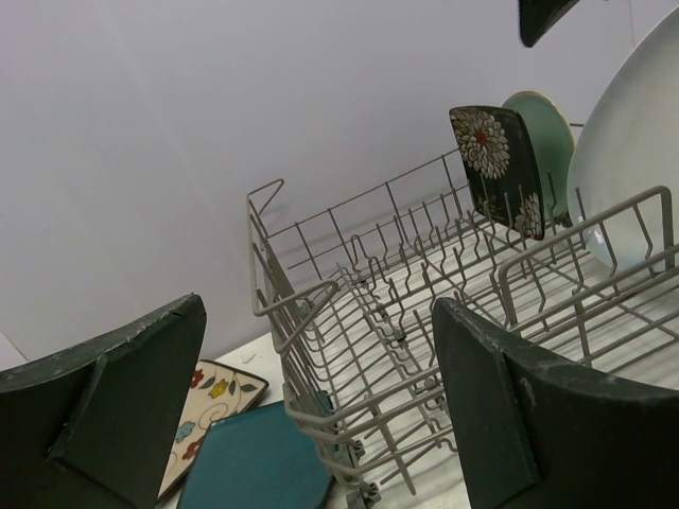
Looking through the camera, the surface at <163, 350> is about 11.5 centimeters away.
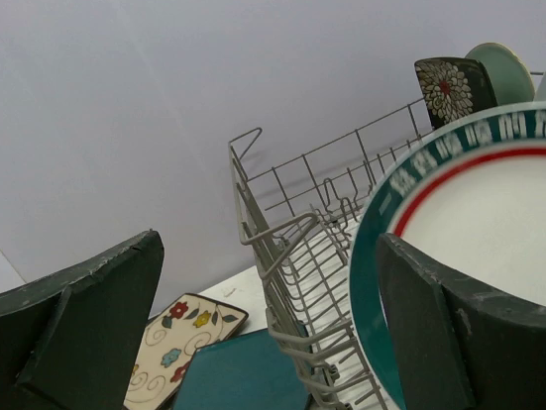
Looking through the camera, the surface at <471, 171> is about 24.2 centimeters away.
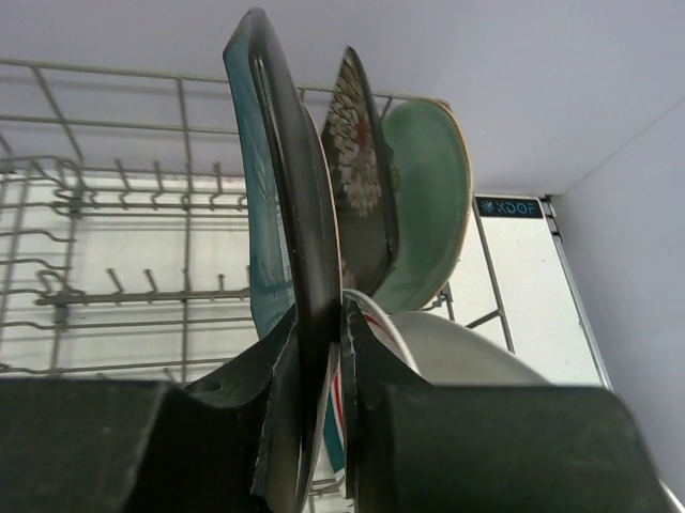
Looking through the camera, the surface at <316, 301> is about 11.5 centimeters away.
